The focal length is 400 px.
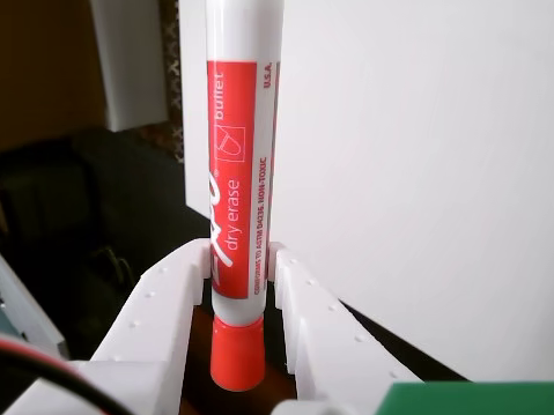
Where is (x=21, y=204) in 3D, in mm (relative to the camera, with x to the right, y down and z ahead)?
(-1446, -19, 2173)

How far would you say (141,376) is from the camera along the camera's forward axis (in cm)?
7.6

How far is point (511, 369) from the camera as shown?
13.77 inches

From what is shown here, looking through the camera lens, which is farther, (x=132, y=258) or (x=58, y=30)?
(x=132, y=258)

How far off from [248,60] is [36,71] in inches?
27.05

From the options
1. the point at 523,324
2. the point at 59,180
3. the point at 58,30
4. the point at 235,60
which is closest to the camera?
the point at 235,60

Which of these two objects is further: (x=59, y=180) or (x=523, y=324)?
(x=59, y=180)

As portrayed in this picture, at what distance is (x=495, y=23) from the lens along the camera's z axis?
0.26 metres

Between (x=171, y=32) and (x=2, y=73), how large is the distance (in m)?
0.31

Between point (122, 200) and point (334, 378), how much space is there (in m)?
2.21

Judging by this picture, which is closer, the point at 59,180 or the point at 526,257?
the point at 526,257

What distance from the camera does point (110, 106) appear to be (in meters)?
0.75

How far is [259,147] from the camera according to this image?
0.12 meters

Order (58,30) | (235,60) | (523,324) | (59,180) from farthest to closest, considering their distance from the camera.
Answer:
(59,180) → (58,30) → (523,324) → (235,60)

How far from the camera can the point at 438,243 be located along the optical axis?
1.142 feet

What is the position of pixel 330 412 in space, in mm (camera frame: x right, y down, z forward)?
(9, 35, 70)

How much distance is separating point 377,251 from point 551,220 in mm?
141

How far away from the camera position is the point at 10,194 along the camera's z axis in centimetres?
211.4

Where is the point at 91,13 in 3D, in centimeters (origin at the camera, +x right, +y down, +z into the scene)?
(-32.0, -33.7, 66.8)

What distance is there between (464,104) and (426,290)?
0.17 meters

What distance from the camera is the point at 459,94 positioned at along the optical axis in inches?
11.56

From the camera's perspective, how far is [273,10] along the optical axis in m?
0.11

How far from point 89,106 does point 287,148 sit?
50.0cm
